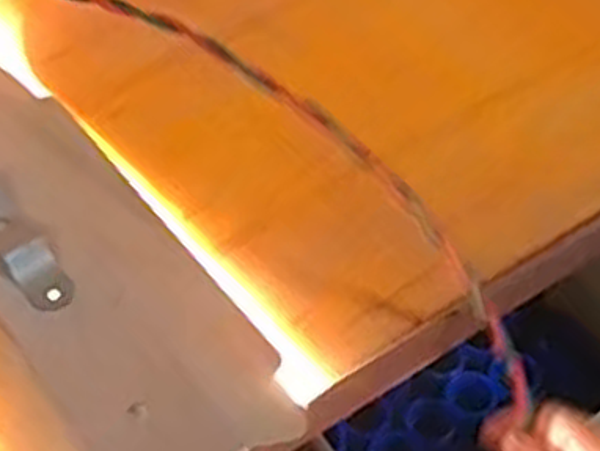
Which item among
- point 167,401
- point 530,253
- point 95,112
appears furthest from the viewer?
point 95,112

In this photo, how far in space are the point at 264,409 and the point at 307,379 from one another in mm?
43

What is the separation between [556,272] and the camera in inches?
17.98

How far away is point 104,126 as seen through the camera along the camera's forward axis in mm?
495

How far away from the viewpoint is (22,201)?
1.357ft

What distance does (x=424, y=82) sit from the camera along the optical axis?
1.689ft

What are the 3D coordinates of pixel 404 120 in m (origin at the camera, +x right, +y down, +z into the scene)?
(0.048, -0.048, 0.498)

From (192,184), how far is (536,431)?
0.587 ft

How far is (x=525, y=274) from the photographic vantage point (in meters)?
0.447

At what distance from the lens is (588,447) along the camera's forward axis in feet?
1.410

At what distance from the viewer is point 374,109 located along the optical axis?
0.501m

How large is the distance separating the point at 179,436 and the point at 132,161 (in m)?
0.162

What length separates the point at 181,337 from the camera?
14.71 inches

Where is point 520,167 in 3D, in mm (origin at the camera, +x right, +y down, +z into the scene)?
(97, -26, 481)

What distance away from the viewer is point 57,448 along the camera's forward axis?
0.361 m

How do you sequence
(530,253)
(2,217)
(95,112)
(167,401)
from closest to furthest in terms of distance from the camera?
(167,401) < (2,217) < (530,253) < (95,112)

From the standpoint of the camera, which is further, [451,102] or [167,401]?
[451,102]

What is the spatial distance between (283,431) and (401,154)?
6.12 inches

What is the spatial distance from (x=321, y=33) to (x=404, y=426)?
256 millimetres

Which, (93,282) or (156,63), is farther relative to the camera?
(156,63)

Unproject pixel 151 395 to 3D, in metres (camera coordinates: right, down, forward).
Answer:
(-0.049, 0.056, 0.361)

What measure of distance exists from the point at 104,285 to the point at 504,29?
0.260m
